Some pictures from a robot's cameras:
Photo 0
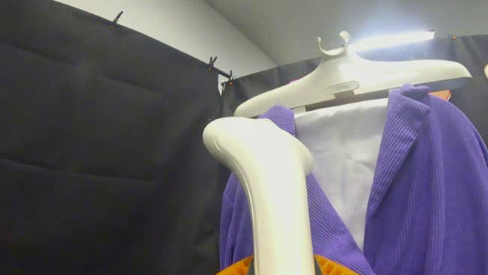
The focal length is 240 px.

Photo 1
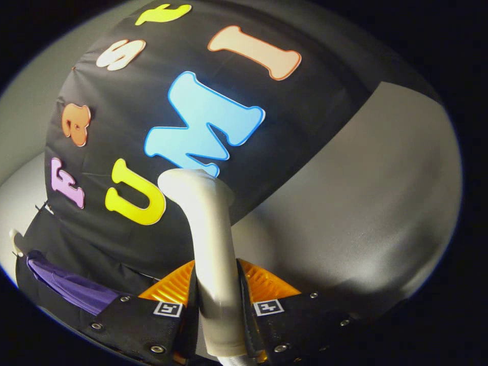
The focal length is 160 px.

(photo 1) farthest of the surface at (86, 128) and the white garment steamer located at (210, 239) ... The surface at (86, 128)
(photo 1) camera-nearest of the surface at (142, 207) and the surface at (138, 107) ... The surface at (138, 107)
